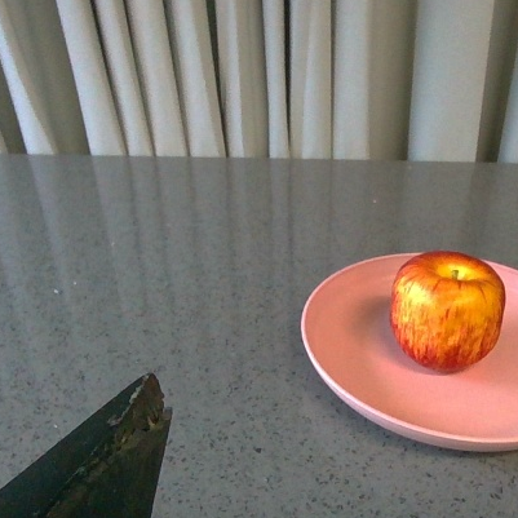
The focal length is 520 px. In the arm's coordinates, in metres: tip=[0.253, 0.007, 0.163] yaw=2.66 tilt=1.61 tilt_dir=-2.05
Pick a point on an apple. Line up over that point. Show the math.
Apple: pixel (447, 310)
Going straight down, the gripper lands: below the image
Offset right in the image: about 0.064 m
Offset up in the image: about 0.169 m
Image right, in the arm's axes = (cos(yaw), sin(yaw)) = (cos(2.66), sin(2.66)) = (-0.886, 0.463)
Image up, in the arm's axes = (-sin(yaw), cos(yaw)) = (-0.463, -0.886)
Move = offset right * image right + offset up * image up = 0.064 * (-0.886, 0.463) + 0.169 * (-0.463, -0.886) = (-0.135, -0.120) m
New position = tip + move = (0.253, 0.007) + (-0.135, -0.120) = (0.118, -0.113) m
Distance to move = sqrt((-0.135)^2 + (-0.120)^2) = 0.181 m
Lined up before moving (within 0.02 m)? 0.181 >= 0.02, so no
